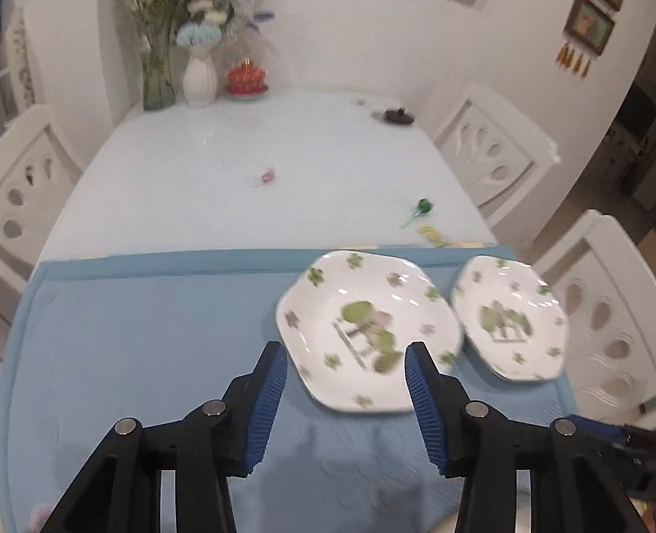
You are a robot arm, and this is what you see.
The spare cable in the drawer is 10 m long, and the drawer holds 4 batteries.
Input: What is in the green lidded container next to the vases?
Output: The lidded container is red, and its contents can't be seen.
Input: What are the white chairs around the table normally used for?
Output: They are for people to sit on.
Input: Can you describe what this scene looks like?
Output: A gripper with two dark fingers reaches over a dining table that is partly covered by a blue mat. Two white dishes with a leafy pattern sit near the gripper, and vases and a small red container stand at the far end. White chairs with cut-out backs surround the table.
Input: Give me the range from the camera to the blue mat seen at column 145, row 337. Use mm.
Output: 292
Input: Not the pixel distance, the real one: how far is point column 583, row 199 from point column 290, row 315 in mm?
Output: 3388
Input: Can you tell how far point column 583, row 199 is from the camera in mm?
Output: 2308
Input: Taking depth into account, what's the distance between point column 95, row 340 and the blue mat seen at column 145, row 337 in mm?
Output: 69
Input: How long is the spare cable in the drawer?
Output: The spare cable is 10 m long.
